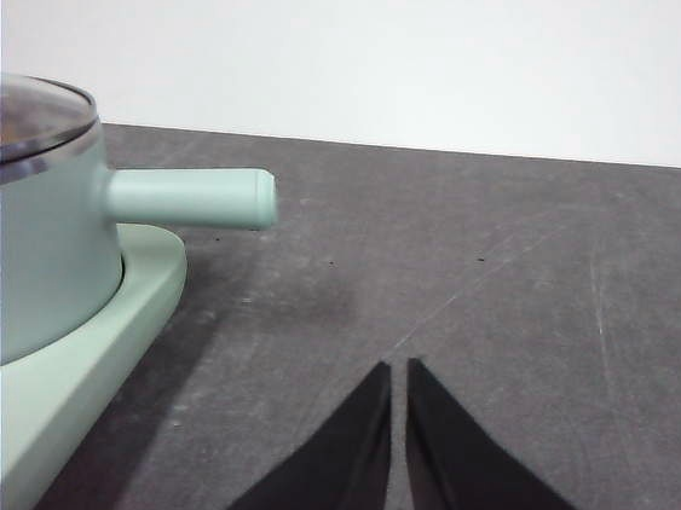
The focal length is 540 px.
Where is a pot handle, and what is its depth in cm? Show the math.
Position in the image: (219, 198)
Endpoints: (191, 169), (191, 225)
Size in the image = 225 - 169 = 56 px
Real size ≈ 2.8 cm
Depth = focal length * real size / size in the image = 540 * 2.8 / 56 = 27.0 cm
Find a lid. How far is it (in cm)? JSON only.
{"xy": [39, 122], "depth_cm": 23.9}
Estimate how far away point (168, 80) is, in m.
0.704
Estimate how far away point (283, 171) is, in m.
0.617
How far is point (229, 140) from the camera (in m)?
0.700
